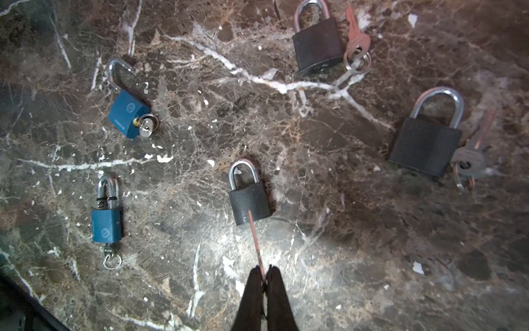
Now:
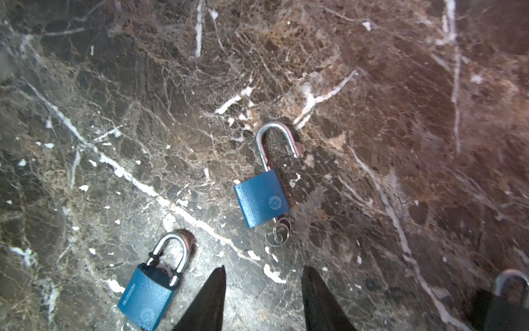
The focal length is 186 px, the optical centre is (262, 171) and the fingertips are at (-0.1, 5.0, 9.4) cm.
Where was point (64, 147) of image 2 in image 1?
[43, 178]
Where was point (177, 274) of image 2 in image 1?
[111, 198]
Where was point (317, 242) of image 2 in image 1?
[177, 115]
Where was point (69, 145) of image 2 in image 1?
[44, 175]
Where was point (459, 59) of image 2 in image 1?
out of view
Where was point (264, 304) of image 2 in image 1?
[169, 182]
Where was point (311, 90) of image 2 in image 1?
[127, 24]
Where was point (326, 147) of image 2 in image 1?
[151, 49]
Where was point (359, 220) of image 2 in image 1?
[192, 75]
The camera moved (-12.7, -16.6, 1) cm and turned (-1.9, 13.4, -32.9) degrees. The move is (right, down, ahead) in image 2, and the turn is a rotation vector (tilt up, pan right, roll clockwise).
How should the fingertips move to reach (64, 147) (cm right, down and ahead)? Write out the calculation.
Match in image 1: (43, 178)
Lens distortion: small
Without the rotation = (43, 178) rotated by (1.9, -13.4, 32.9) degrees = (-53, -13)
Parallax in y = -13 - 147 = -160 px
Pixels from centre = -13 - 171 = -184 px
Depth = (focal length × move down - pixels from centre × move ahead) / parallax = (186 × (-16.6) - (-184) × 1) / (-160) = (-3087.6 - (-184)) / (-160) = -2903.6 / (-160) = 18.1 cm
Right of the camera = (x - centre x) × depth / focal length = (64 - 262) × 18.1 / 186 = -19.3 cm
Down from the camera = (y - centre y) × depth / focal length = (147 - 171) × 18.1 / 186 = -2.3 cm
Offset = (right, down, depth) - fingertips = (-19.3, -2.3, 18.1) - (-0.1, 5.0, 9.4) = (-19.2, -7.3, 8.7) cm
If I closed now, would that point be between the fingertips? no
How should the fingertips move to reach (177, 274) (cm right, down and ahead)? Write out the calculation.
Match in image 1: (111, 198)
Lens distortion: small
Without the rotation = (111, 198) rotated by (1.9, -13.4, 32.9) degrees = (36, 74)
Parallax in y = 74 - 274 = -200 px
Pixels from centre = 74 - 171 = -97 px
Depth = (focal length × move down - pixels from centre × move ahead) / parallax = (186 × (-16.6) - (-97) × 1) / (-200) = (-3087.6 - (-97)) / (-200) = -2990.6 / (-200) = 15.0 cm
Right of the camera ≈ -6.8 cm
Down from the camera ≈ 7.8 cm
Offset = (right, down, depth) - fingertips = (-6.8, 7.8, 15.0) - (-0.1, 5.0, 9.4) = (-6.7, 2.8, 5.6) cm
If I closed now, would that point be between the fingertips? no
